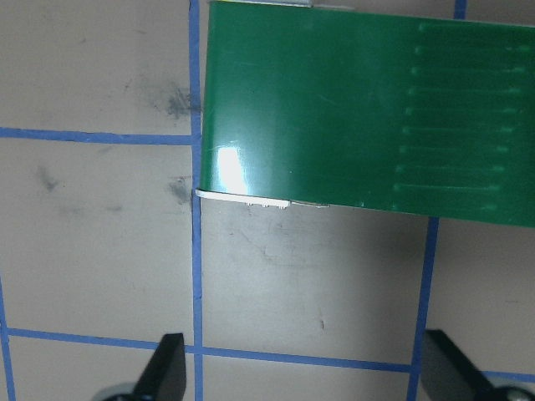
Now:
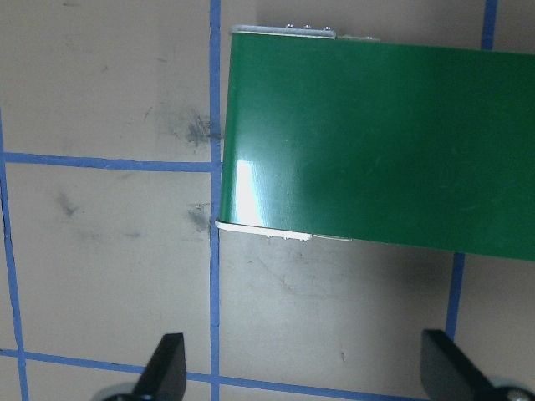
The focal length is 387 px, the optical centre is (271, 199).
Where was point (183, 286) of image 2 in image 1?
[165, 259]
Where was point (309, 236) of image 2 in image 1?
[288, 204]
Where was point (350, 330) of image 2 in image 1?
[329, 298]
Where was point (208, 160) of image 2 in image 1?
[189, 133]
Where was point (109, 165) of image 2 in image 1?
[89, 139]
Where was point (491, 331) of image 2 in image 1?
[464, 296]
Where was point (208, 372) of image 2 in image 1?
[192, 343]
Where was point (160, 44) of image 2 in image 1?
[139, 16]
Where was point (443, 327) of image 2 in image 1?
[418, 294]
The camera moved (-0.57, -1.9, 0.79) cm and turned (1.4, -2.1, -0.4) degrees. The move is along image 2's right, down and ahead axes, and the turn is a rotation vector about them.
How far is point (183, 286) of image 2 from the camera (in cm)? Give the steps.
In image 1: (165, 259)
Lens distortion: small
With the camera's turn undone = (165, 259) rotated by (-1.4, 2.1, 0.4) degrees = (179, 267)
Parallax in y = 267 - 286 = -19 px
Pixels from centre = 267 - 199 = 68 px
Depth = (focal length × move down - pixels from centre × move ahead) / parallax = (387 × (-1.9) - 68 × 0.79) / (-19) = (-735.3 - 53.72) / (-19) = -789.02 / (-19) = 41.5 cm
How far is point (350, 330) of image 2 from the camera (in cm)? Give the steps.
In image 1: (329, 298)
Lens distortion: small
With the camera's turn undone = (329, 298) rotated by (-1.4, 2.1, 0.4) degrees = (343, 309)
Parallax in y = 309 - 330 = -21 px
Pixels from centre = 309 - 199 = 110 px
Depth = (focal length × move down - pixels from centre × move ahead) / parallax = (387 × (-1.9) - 110 × 0.79) / (-21) = (-735.3 - 86.9) / (-21) = -822.2 / (-21) = 39.2 cm
